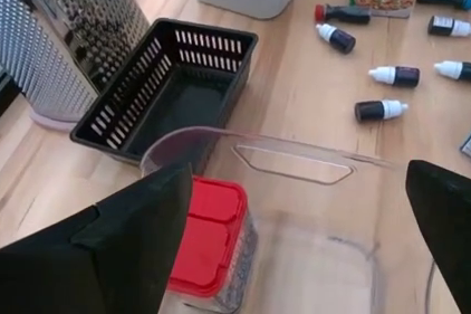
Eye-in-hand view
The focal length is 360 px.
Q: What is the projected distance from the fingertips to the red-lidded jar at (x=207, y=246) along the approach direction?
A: That'd be 6.8 cm.
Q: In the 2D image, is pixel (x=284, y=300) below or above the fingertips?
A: In the 2D image, pixel (x=284, y=300) is below the fingertips.
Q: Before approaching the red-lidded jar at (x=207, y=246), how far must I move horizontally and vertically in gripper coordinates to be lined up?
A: You'd move 4.6 cm to the left and 8.2 cm down.
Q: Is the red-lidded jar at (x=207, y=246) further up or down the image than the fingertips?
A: In the image, the red-lidded jar at (x=207, y=246) appears further down.
